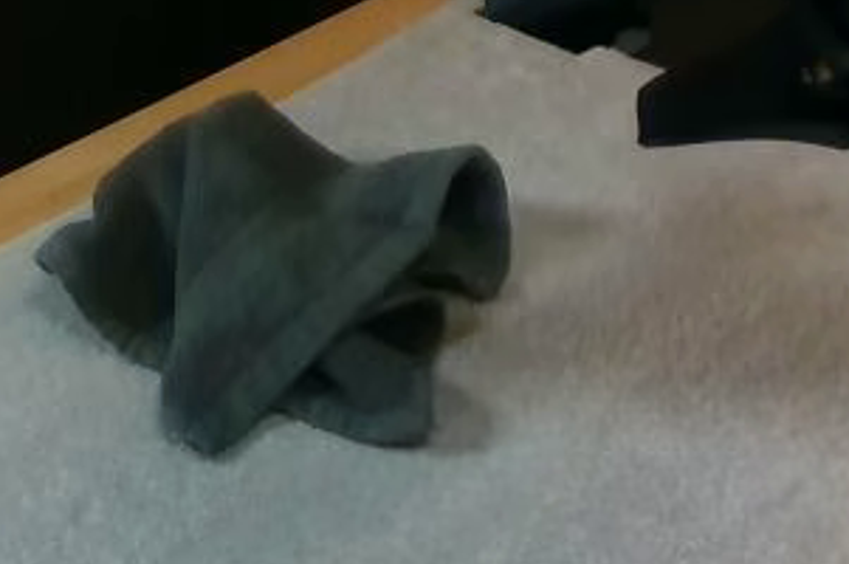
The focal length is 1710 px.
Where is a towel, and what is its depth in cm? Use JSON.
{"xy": [275, 272], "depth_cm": 68.2}
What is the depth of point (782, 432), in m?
0.61
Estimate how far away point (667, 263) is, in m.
0.69
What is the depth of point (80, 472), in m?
0.64
